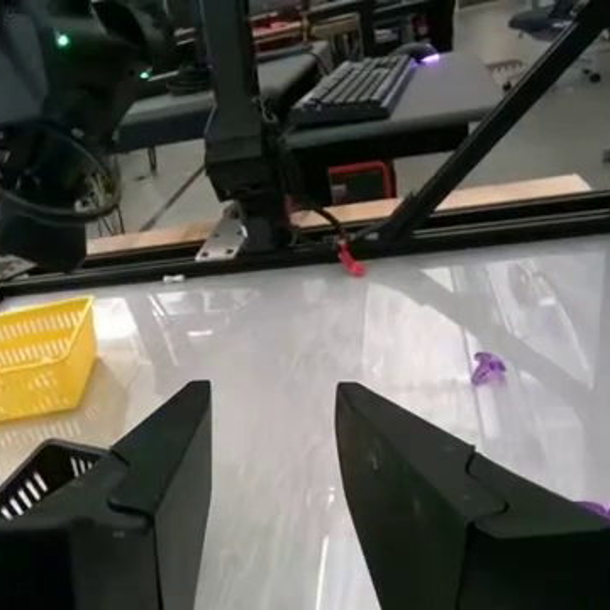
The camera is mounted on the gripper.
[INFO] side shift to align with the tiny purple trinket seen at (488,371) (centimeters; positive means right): 17
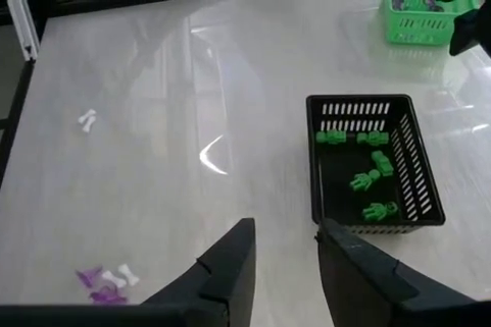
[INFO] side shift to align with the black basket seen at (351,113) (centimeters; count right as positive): 9
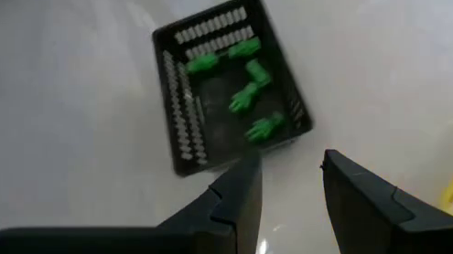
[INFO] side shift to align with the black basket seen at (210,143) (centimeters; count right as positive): -7
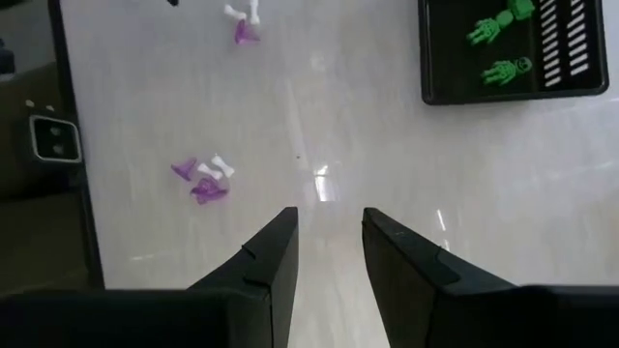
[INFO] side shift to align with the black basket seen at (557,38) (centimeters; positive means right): 17
